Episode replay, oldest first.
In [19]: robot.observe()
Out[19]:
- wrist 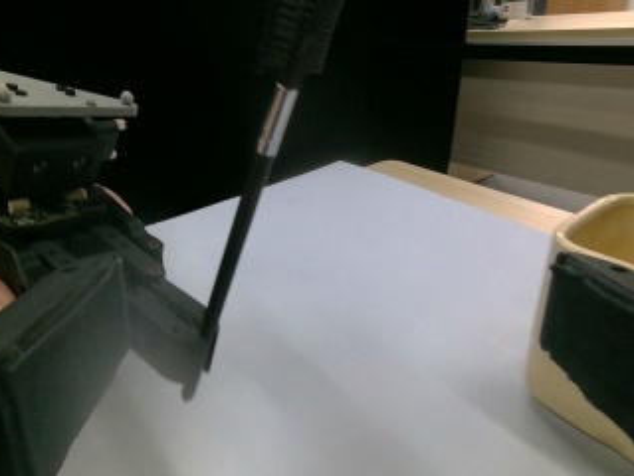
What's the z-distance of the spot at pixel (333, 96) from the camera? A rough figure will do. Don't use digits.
one hundred three centimetres
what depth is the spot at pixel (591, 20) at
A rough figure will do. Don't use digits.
one hundred forty-one centimetres
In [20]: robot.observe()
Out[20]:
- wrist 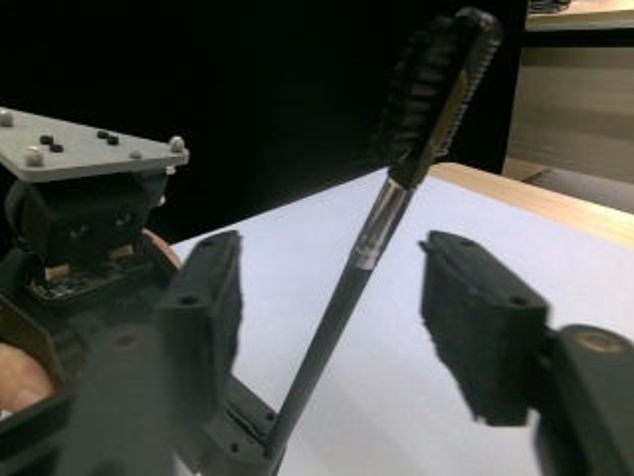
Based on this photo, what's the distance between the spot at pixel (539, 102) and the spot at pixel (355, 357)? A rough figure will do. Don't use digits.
one hundred fifty-two centimetres
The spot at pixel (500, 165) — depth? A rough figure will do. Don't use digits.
one hundred thirty-three centimetres
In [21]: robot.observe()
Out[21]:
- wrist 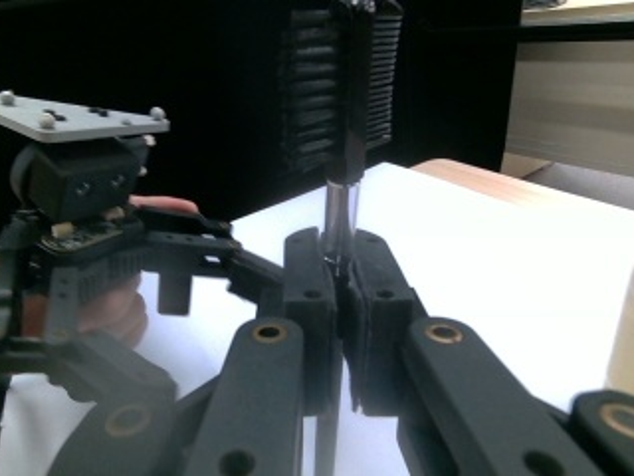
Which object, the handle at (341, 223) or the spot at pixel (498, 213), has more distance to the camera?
the spot at pixel (498, 213)
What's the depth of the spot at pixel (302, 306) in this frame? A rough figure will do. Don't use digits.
seven centimetres
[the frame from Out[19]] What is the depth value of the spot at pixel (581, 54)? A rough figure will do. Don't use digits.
ninety-seven centimetres
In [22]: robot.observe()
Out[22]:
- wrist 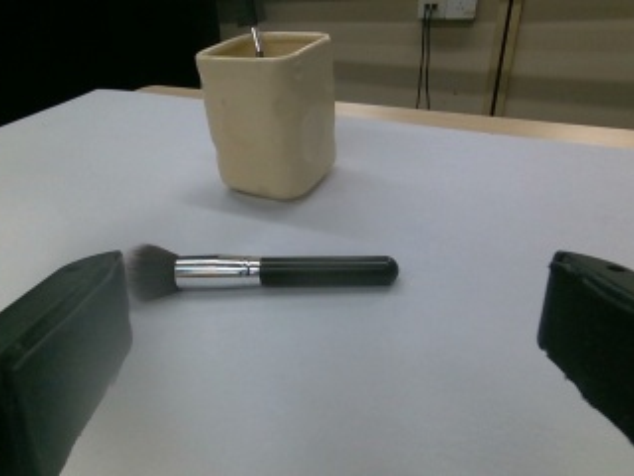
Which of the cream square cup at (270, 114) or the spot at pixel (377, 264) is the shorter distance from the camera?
the spot at pixel (377, 264)
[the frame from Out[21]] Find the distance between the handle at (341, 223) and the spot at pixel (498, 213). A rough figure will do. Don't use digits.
forty-one centimetres
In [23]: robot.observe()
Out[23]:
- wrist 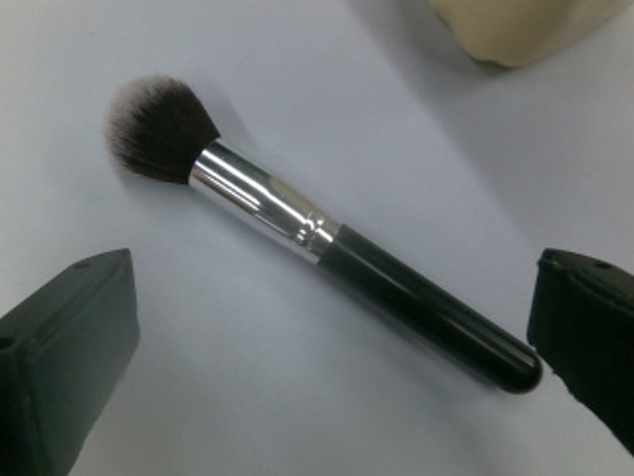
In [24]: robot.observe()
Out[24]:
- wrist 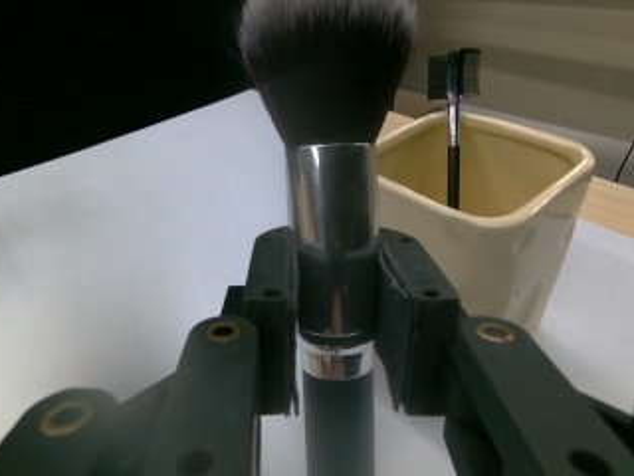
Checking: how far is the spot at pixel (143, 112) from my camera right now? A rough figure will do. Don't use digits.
eighty-four centimetres
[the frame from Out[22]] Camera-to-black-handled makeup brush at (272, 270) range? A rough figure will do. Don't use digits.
twenty-five centimetres
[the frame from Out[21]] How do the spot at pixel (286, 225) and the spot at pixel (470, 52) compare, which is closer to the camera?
the spot at pixel (286, 225)
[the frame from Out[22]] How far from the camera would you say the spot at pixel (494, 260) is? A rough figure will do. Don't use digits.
twenty-six centimetres
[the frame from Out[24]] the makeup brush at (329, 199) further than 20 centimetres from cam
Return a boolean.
false
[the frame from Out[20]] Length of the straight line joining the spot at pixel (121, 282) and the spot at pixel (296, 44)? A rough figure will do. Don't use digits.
seventy-five centimetres
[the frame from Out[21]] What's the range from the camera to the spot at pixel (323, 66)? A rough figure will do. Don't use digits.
seven centimetres
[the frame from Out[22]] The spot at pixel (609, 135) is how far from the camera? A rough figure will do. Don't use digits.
forty-four centimetres
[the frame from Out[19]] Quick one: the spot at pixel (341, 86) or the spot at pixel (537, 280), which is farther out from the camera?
the spot at pixel (341, 86)
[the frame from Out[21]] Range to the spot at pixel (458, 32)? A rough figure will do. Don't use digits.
one hundred twelve centimetres
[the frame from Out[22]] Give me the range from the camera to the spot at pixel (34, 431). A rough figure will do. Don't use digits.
six centimetres
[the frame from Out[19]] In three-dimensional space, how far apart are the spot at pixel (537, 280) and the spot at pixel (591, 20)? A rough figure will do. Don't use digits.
one hundred forty-five centimetres
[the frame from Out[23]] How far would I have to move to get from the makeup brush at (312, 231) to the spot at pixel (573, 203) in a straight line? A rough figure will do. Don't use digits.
ten centimetres
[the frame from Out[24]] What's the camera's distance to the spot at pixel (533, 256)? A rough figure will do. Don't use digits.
seventeen centimetres
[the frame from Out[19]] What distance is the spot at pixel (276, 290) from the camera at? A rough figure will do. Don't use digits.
thirty-eight centimetres
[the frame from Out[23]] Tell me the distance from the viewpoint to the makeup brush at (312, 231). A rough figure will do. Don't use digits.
fourteen centimetres
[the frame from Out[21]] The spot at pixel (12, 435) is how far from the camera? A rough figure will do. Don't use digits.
twenty-nine centimetres
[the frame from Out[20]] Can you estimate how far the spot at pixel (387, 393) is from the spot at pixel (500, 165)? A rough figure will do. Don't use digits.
one hundred twenty-one centimetres
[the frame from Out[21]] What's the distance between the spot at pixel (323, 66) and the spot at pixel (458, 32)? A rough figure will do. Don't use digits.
one hundred twenty-one centimetres
